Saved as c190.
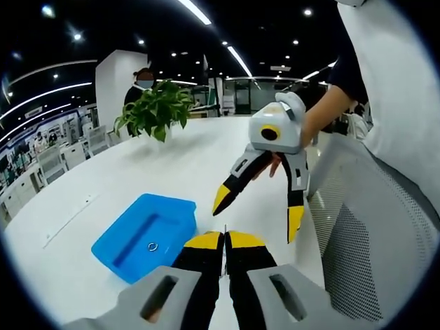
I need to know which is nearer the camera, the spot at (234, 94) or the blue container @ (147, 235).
the blue container @ (147, 235)

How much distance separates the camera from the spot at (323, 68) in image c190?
3474 mm

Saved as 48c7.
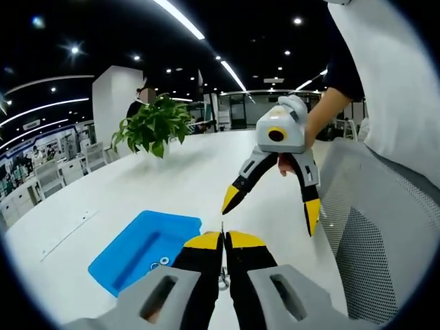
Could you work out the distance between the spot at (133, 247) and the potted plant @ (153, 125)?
437 mm

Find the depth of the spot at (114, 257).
147 mm

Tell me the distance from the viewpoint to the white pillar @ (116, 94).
2342 mm

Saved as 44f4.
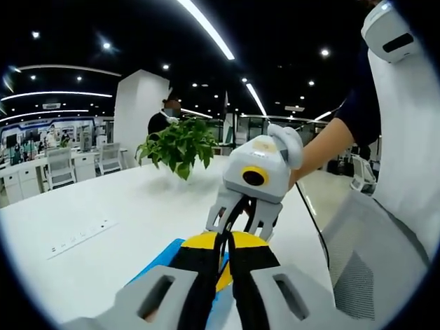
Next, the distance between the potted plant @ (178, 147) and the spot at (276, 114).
5494 mm

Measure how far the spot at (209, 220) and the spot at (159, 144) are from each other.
542 mm

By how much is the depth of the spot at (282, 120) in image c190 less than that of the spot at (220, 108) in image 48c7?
5266 mm

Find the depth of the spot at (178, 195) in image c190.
345 mm

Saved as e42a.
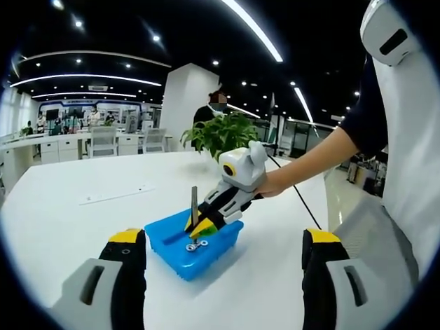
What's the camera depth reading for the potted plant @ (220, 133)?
676 mm

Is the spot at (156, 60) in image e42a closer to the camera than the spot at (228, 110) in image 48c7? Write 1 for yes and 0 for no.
1

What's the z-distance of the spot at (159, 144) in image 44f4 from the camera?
618 mm

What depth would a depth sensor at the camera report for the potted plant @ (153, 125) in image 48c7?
504 mm

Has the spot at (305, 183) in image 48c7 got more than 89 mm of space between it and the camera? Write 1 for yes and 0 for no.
1

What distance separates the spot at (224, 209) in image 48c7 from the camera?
231 mm

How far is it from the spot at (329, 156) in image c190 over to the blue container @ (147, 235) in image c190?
430 mm

